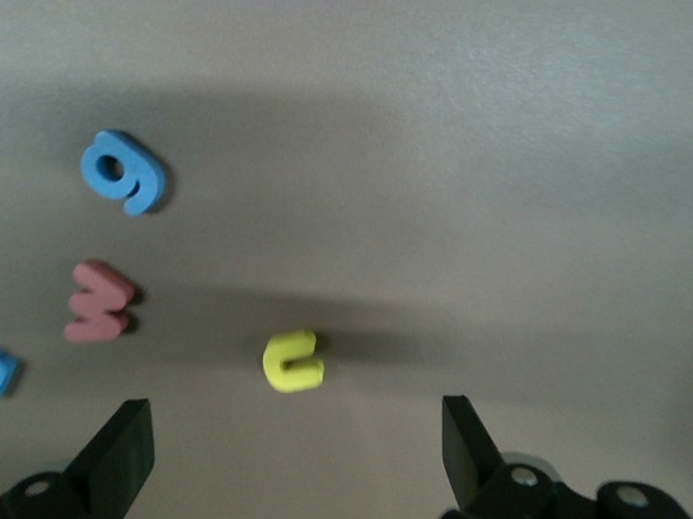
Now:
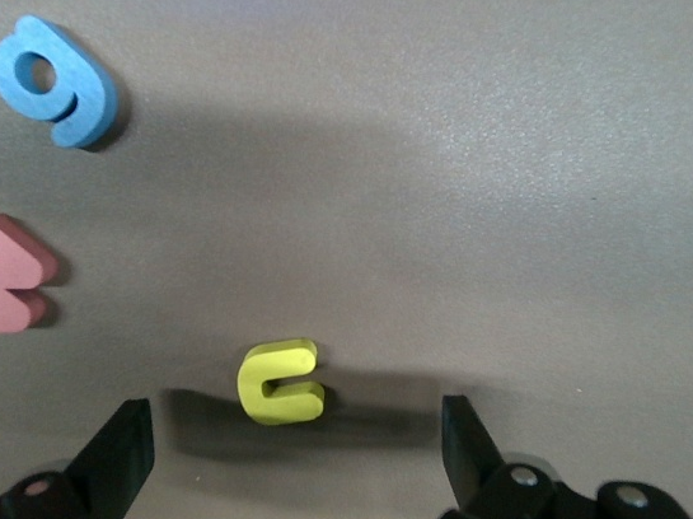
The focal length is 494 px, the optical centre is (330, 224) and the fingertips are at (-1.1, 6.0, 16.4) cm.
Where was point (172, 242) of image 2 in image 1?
[210, 270]
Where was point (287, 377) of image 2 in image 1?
[296, 359]
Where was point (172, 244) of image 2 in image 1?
[210, 272]
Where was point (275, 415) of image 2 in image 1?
[289, 386]
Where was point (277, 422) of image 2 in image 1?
[292, 390]
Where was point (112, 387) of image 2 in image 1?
[178, 369]
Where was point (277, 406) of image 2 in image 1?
[291, 379]
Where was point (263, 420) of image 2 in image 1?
[282, 389]
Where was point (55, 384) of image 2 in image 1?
[139, 371]
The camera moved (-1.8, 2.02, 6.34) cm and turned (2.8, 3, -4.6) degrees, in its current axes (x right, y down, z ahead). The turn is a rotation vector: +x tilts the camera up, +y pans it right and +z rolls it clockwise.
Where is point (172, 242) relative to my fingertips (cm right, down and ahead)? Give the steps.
In image 1: (210, 270)
Lens distortion: small
Without the rotation = (210, 270) rotated by (-2.8, -3, 4.6) degrees = (177, 284)
Parallax in y = 284 − 242 = 42 px
Pixels from centre = 284 − 224 = 60 px
Depth = (focal length × move down − pixels from centre × move ahead) / parallax = (494 × 2.02 − 60 × 6.34) / 42 = (997.88 − 380.4) / 42 = 617.48 / 42 = 14.7 cm
Right of the camera = (x − centre x) × depth / focal length = (172 − 330) × 14.7 / 494 = -4.7 cm
Down from the camera = (y − centre y) × depth / focal length = (242 − 224) × 14.7 / 494 = 0.5 cm
From the fingertips = (right, down, depth) − fingertips = (-4.7, 0.5, 14.7) − (-1.1, 6.0, 16.4) = (-3.6, -5.5, -1.7) cm
Between the fingers? no
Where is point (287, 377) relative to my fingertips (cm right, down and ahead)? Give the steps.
In image 1: (296, 359)
Lens distortion: small
Without the rotation = (296, 359) rotated by (-2.8, -3, 4.6) degrees = (257, 382)
Parallax in x = 257 − 287 = -30 px
Pixels from centre = 257 − 330 = -73 px
Depth = (focal length × move right − pixels from centre × move ahead) / parallax = (494 × (-1.8) − (-73) × 6.34) / (-30) = (-889.2 − (-462.82)) / (-30) = -426.38 / (-30) = 14.2 cm
Right of the camera = (x − centre x) × depth / focal length = (287 − 330) × 14.2 / 494 = -1.2 cm
Down from the camera = (y − centre y) × depth / focal length = (377 − 224) × 14.2 / 494 = 4.4 cm
From the fingertips = (right, down, depth) − fingertips = (-1.2, 4.4, 14.2) − (-1.1, 6.0, 16.4) = (-0.1, -1.6, -2.2) cm
Between the fingers? no
